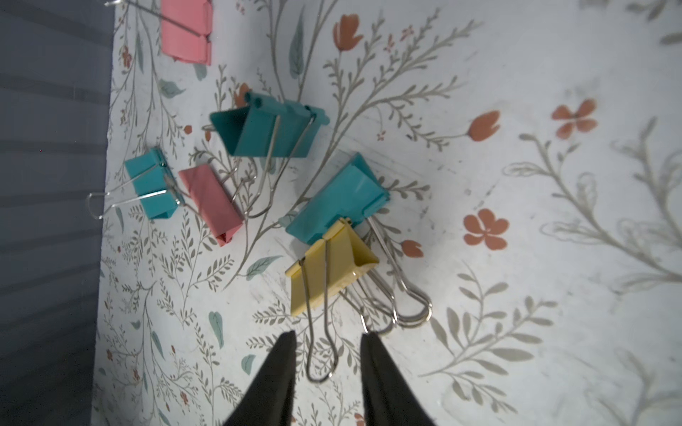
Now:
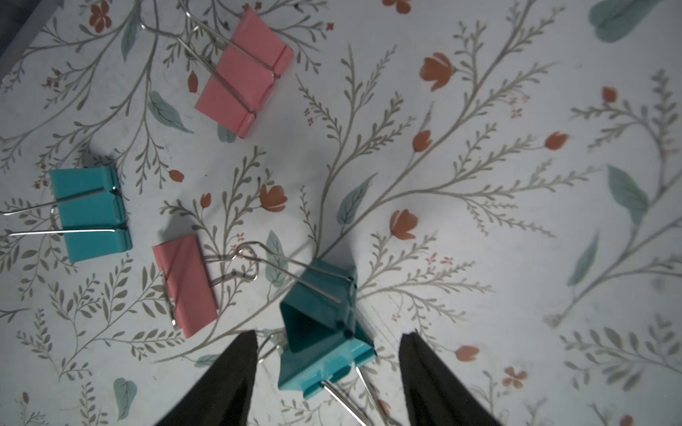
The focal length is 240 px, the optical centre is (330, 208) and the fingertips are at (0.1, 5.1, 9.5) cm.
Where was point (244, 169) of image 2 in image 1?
[219, 89]
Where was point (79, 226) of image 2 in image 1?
[147, 193]
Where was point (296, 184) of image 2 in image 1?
[252, 72]
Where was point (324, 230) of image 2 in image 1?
[286, 94]
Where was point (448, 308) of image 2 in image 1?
[434, 83]
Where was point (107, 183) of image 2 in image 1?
[156, 160]
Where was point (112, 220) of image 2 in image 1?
[165, 184]
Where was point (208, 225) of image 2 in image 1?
[215, 153]
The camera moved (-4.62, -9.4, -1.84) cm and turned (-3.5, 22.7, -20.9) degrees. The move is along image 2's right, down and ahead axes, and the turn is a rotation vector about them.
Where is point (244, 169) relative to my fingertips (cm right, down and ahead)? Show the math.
In image 1: (219, 89)
Lens distortion: small
Corrected for the turn = (219, 89) rotated by (3.5, -22.7, 20.9) degrees = (142, -31)
Parallax in y = -31 - 169 = -200 px
Pixels from centre = -31 - 208 = -239 px
Depth = (focal length * move down - pixels from centre * move ahead) / parallax = (240 * (-9.4) - (-239) * (-1.84)) / (-200) = (-2256 - 439.76) / (-200) = -2695.76 / (-200) = 13.5 cm
Right of the camera = (x - centre x) * depth / focal length = (244 - 330) * 13.5 / 240 = -4.8 cm
Down from the camera = (y - centre y) * depth / focal length = (169 - 208) * 13.5 / 240 = -2.2 cm
Offset = (right, down, depth) - fingertips = (-4.8, -2.2, 13.5) - (0.1, 5.1, 9.5) = (-4.9, -7.3, 4.0) cm
Between the fingers? no
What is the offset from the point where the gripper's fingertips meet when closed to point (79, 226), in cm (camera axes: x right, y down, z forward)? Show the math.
In image 1: (147, 193)
Lens distortion: small
Corrected for the turn = (147, 193) rotated by (3.5, -22.7, 20.9) degrees = (-52, 38)
Parallax in y = 38 - 226 = -188 px
Pixels from centre = 38 - 208 = -170 px
Depth = (focal length * move down - pixels from centre * move ahead) / parallax = (240 * (-9.4) - (-170) * (-1.84)) / (-188) = (-2256 - 312.8) / (-188) = -2568.8 / (-188) = 13.7 cm
Right of the camera = (x - centre x) * depth / focal length = (79 - 330) * 13.7 / 240 = -14.3 cm
Down from the camera = (y - centre y) * depth / focal length = (226 - 208) * 13.7 / 240 = 1.0 cm
Offset = (right, down, depth) - fingertips = (-14.3, 1.0, 13.7) - (0.1, 5.1, 9.5) = (-14.4, -4.1, 4.2) cm
Between the fingers? no
